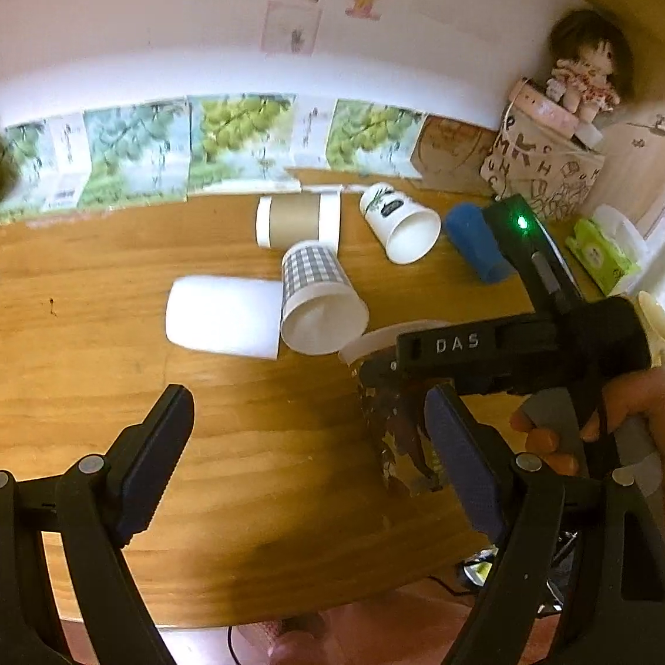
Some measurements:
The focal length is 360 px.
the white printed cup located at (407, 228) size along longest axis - 10 centimeters
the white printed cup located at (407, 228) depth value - 39 centimeters
